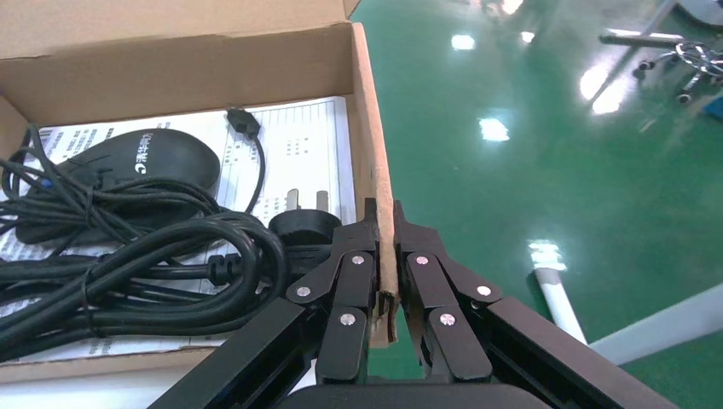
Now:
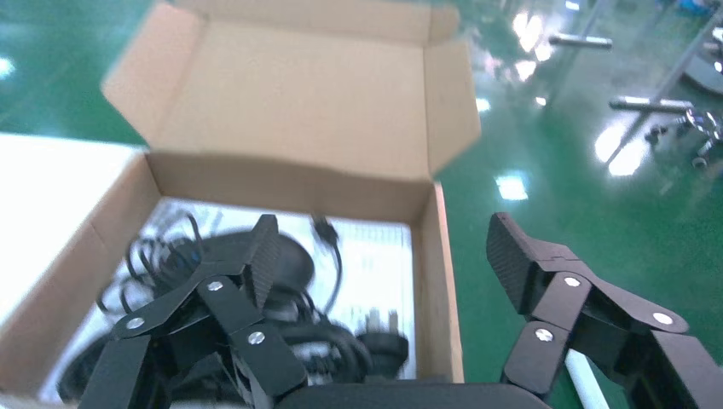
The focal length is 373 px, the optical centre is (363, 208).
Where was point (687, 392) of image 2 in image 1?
on the gripper
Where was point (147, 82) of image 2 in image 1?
out of view
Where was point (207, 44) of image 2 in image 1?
out of view
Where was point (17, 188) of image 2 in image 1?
out of view
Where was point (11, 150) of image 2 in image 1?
out of view
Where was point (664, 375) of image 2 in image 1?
on the gripper
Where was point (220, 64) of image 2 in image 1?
out of view
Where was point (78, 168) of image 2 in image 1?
out of view
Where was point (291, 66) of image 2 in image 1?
out of view
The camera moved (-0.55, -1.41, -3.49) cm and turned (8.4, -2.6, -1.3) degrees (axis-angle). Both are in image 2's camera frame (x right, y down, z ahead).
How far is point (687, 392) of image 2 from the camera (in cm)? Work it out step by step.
Match in image 1: it moves with the camera, so can't triangulate
Depth by eye ≈ 7.2 cm
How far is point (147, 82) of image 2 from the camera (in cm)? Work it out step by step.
Match in image 1: out of view, so can't triangulate
Depth by eye ≈ 30.8 cm
